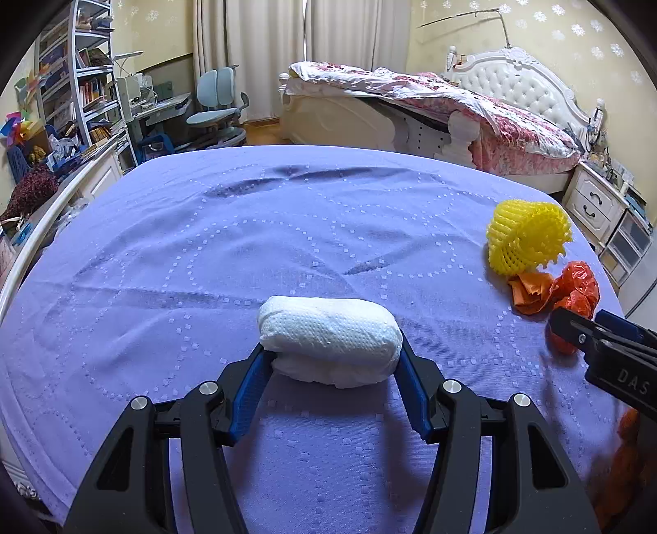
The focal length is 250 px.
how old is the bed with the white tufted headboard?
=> i can't tell its age from the photo.
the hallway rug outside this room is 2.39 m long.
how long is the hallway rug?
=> the hallway rug is 2.39 m long.
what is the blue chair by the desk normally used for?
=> sitting at a desk
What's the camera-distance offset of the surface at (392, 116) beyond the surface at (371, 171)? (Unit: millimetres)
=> About 484 mm.
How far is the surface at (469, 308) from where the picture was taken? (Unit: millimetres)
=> About 150 mm.
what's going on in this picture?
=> a black gripper is holding a white wad over a round surface covered in purple cloth, with a bed, a desk chair and shelves in the room behind.
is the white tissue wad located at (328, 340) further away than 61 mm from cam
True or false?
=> True.
